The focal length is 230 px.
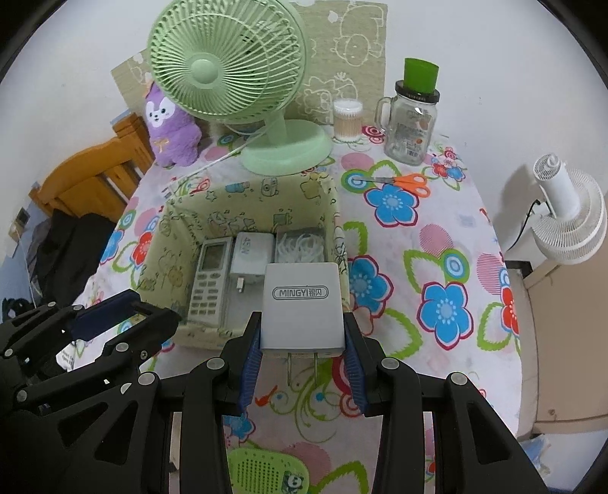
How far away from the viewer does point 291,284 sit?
0.115m

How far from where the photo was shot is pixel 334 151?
395mm

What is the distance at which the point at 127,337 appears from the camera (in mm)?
86

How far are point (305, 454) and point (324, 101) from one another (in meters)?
0.580

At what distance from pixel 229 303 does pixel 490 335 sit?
0.327 metres

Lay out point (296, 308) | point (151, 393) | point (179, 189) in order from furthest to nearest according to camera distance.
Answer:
point (179, 189) → point (296, 308) → point (151, 393)

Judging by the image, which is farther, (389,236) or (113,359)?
(389,236)

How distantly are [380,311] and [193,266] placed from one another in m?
0.238

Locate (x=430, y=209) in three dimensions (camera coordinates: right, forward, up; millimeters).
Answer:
(194, 311, 77)

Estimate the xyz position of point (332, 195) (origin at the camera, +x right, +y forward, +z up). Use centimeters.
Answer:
(2.8, 21.1, 6.1)

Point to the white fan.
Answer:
(570, 213)

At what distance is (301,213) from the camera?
26.2 cm

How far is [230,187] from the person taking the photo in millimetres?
233

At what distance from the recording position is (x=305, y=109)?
16.78 inches

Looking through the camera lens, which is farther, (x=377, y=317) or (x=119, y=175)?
(x=119, y=175)

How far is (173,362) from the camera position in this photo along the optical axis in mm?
244

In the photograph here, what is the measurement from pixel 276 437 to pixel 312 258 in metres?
0.205

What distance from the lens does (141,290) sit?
189mm
